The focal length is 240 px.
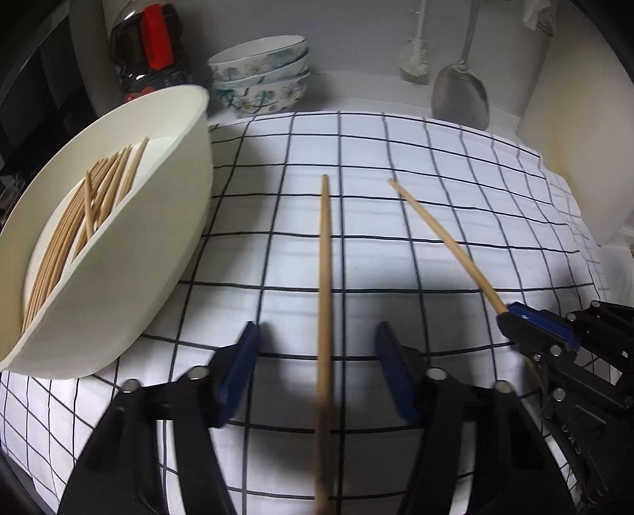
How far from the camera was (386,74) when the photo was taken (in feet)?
0.890

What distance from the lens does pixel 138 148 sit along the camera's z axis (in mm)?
200

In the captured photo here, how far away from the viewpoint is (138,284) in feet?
0.301

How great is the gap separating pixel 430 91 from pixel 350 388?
405 millimetres

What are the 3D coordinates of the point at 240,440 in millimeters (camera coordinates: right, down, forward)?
(-38, 88, 94)

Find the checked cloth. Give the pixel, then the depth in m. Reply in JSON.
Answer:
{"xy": [396, 246], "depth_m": 0.156}

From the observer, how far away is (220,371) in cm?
7.6

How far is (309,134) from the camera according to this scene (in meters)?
0.211

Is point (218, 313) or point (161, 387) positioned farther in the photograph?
point (218, 313)

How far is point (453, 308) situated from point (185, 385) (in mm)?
145

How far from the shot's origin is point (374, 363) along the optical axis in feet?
0.386

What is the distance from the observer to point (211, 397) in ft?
0.225

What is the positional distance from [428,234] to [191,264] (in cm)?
16.5

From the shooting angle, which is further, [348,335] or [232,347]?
[348,335]

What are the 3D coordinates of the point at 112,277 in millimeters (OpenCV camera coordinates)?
(-83, 5, 73)

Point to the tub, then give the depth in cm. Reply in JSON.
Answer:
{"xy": [130, 254], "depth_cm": 8.0}

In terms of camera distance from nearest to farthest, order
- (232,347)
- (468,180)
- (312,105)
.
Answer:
(232,347)
(468,180)
(312,105)

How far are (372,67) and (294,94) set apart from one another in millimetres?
151

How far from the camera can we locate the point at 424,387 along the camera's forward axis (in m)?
0.071
